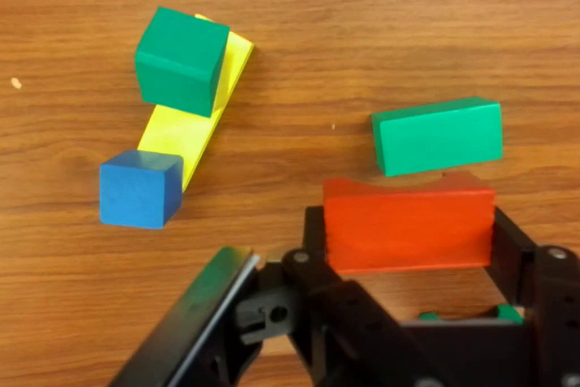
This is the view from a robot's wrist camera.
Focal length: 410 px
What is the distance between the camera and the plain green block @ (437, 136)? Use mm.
around 199 millimeters
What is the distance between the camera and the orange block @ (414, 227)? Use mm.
around 147 millimeters
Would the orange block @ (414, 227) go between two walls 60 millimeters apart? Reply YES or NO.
YES
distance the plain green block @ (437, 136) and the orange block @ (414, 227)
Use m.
around 0.068 meters
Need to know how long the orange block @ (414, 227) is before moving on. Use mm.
around 60 millimeters
